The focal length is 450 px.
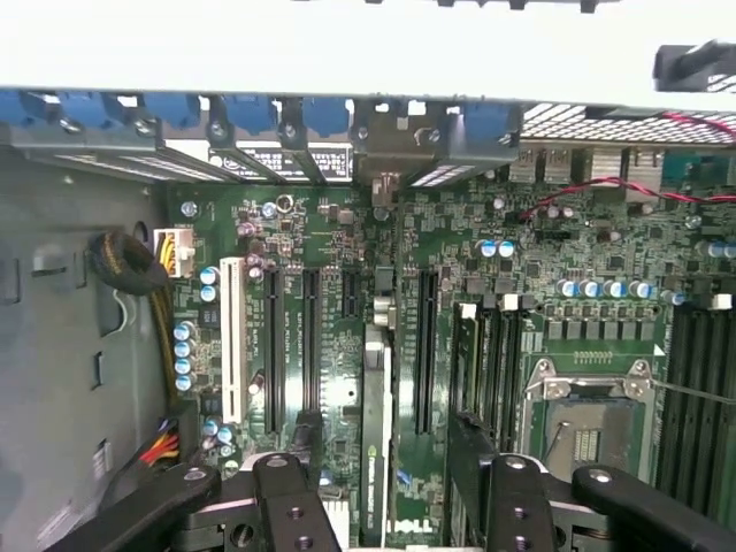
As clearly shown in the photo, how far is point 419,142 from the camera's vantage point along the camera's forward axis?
129 millimetres

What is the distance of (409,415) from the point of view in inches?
9.84

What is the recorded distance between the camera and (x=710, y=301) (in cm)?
23.6

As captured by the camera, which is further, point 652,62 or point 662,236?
point 662,236

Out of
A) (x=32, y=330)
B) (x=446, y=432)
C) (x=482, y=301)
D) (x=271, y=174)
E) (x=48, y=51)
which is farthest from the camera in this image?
(x=446, y=432)

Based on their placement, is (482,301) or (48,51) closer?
(48,51)

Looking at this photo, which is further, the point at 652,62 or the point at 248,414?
the point at 248,414

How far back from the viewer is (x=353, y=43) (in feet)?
0.281

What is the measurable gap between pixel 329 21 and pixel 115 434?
0.194 m

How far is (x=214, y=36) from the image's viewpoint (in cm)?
8.5

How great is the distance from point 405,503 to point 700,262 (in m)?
0.213

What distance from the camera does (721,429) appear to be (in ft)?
0.846

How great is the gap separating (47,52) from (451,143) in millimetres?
95

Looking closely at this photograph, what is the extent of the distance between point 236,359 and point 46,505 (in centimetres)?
9.7

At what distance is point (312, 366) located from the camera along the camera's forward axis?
0.246m

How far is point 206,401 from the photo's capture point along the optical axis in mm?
243

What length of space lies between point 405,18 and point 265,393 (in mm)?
203

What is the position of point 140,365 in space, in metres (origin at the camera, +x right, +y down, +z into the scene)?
(-0.111, 0.041, 0.221)

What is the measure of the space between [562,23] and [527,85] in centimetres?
1.4

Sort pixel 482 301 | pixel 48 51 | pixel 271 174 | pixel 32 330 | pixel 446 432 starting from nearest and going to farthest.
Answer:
pixel 48 51 < pixel 32 330 < pixel 271 174 < pixel 482 301 < pixel 446 432

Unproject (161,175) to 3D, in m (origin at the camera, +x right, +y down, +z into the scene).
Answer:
(-0.089, -0.046, 0.194)

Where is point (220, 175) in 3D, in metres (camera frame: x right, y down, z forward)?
(-0.066, -0.048, 0.204)

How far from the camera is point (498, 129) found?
121mm
